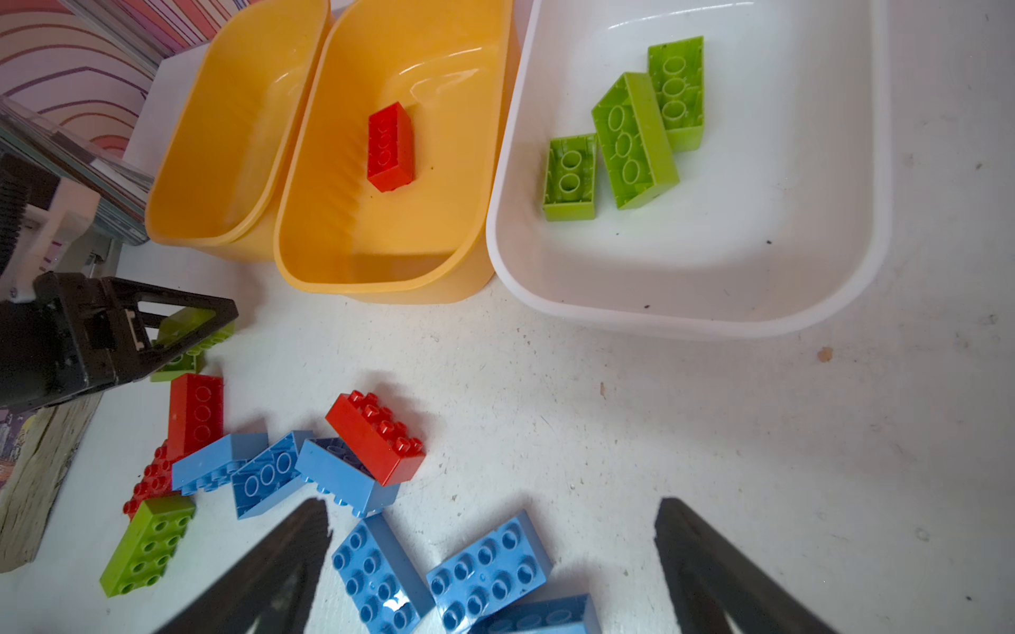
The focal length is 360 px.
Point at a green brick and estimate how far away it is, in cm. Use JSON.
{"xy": [678, 58], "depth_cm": 22.3}
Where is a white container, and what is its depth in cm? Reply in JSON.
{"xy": [674, 267], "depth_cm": 21.2}
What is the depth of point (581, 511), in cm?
20.1
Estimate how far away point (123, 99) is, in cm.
56.4
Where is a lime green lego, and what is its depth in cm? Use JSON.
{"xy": [625, 113], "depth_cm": 20.6}
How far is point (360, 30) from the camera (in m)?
0.302
